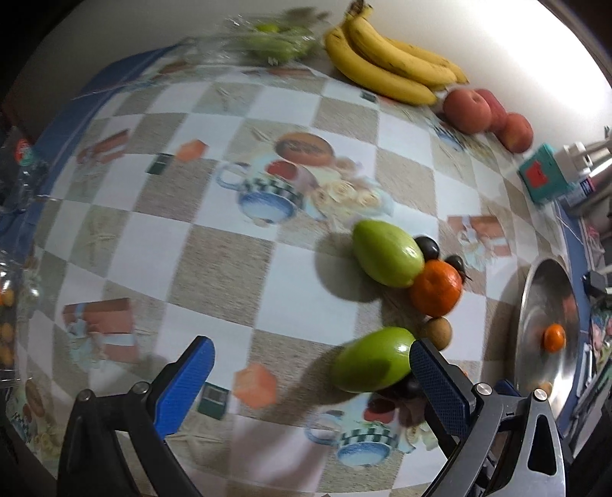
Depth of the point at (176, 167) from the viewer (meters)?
Looks like 0.169 m.

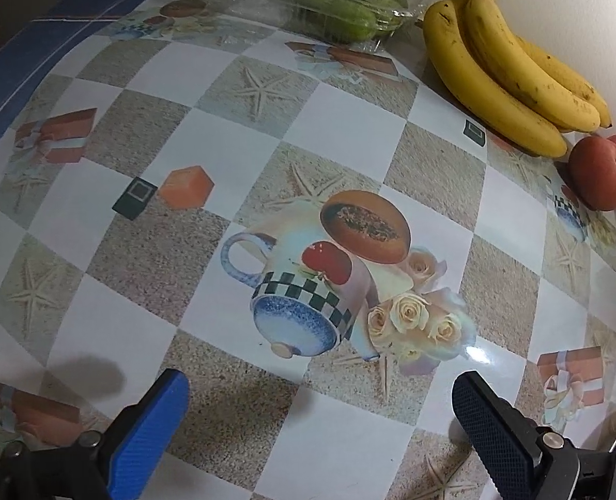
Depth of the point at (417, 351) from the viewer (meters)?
Looks like 0.154 m.

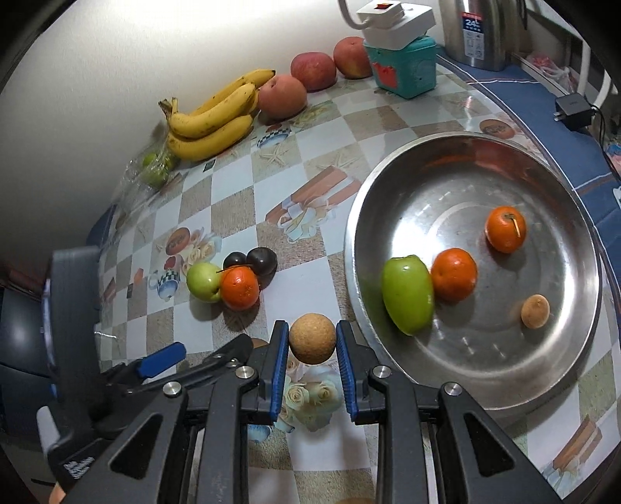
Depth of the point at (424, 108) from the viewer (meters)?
Looks like 0.226 m.

